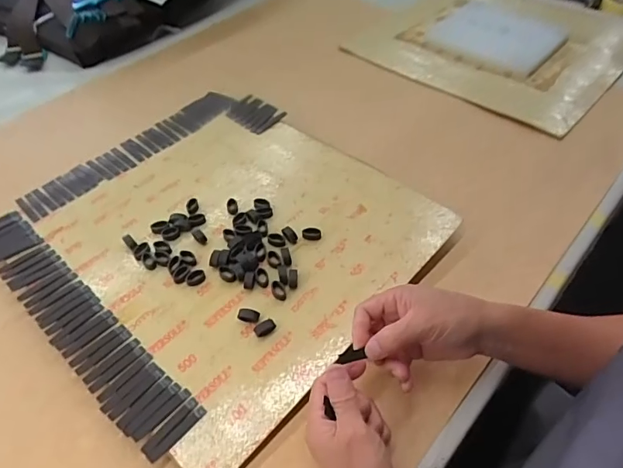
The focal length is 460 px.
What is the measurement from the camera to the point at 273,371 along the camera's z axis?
0.450 meters

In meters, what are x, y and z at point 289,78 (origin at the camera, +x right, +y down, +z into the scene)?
(-0.046, -0.321, 0.951)

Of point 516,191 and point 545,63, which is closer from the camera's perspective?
point 516,191

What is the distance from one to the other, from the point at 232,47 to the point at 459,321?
74.8 centimetres

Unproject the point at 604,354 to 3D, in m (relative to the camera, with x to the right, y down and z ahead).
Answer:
(0.267, 0.110, 0.420)

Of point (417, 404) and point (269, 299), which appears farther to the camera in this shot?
point (269, 299)

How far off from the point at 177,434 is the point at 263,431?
0.076 m

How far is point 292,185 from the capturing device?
2.018 ft

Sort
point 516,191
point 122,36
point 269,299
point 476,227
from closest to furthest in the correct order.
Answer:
point 269,299 → point 476,227 → point 516,191 → point 122,36

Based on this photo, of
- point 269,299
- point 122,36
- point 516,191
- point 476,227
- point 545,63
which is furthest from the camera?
point 122,36

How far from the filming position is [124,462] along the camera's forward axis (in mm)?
414

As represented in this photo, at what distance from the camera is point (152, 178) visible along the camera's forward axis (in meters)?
0.636

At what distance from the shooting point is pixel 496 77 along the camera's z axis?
0.800 meters

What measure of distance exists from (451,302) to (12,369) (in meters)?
0.448

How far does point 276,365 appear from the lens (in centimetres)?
45.3

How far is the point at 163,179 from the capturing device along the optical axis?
631 millimetres

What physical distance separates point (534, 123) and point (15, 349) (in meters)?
0.779

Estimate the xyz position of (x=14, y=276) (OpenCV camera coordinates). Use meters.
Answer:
(-0.336, 0.048, 0.521)

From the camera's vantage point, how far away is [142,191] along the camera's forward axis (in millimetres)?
621

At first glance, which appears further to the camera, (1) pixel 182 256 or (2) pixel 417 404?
(1) pixel 182 256

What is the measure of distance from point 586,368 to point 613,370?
0.281ft

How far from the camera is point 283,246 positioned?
1.783ft

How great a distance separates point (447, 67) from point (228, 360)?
67.1cm
